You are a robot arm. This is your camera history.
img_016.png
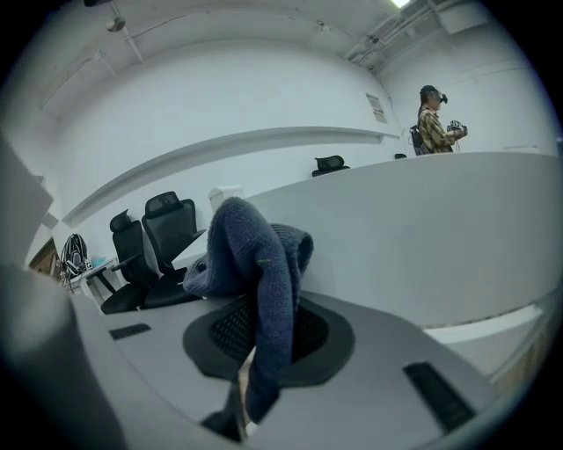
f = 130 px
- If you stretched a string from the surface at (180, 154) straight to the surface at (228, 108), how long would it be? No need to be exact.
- 61 centimeters.
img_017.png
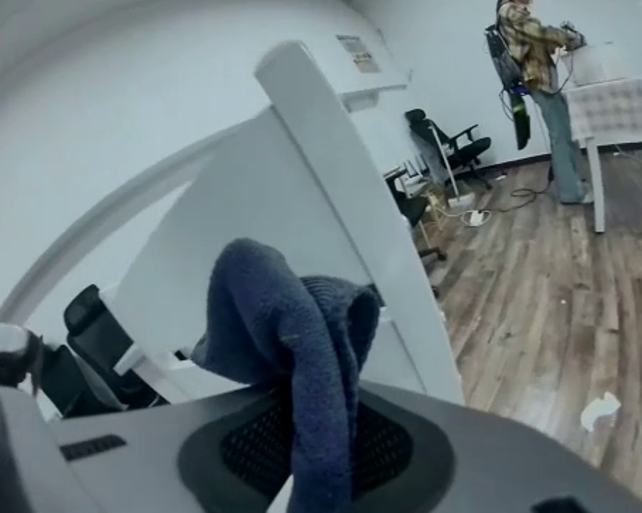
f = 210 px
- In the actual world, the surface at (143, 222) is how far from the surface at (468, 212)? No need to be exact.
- 245 centimeters.
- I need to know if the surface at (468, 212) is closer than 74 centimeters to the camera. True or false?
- False.
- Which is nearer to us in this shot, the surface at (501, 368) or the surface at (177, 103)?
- The surface at (501, 368).
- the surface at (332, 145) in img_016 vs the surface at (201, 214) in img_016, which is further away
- The surface at (332, 145) in img_016.
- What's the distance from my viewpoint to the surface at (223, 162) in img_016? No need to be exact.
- 116 centimeters.
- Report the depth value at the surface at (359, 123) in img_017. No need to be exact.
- 201 centimeters.
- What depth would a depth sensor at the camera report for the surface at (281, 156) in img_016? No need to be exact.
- 131 centimeters.
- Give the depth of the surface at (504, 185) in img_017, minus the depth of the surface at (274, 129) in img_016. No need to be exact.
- 58 centimeters.
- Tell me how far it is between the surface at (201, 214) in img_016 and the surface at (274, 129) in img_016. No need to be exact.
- 109 centimeters.
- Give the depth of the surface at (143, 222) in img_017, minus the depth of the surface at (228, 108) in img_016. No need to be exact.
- 18 centimeters.
